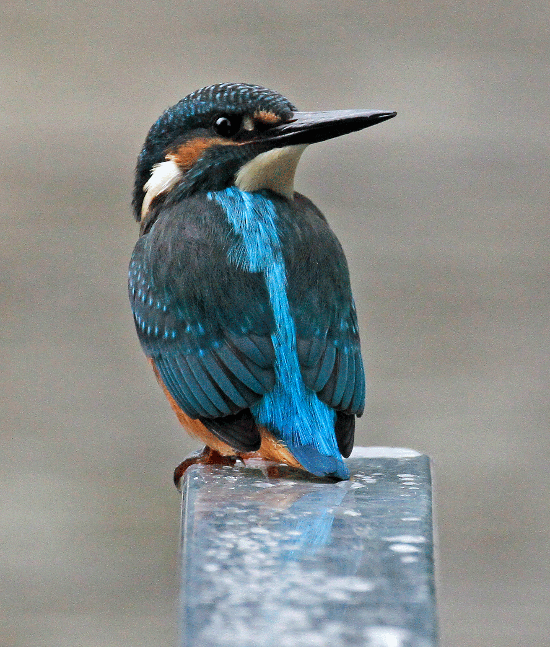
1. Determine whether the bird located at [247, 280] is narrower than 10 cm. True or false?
true
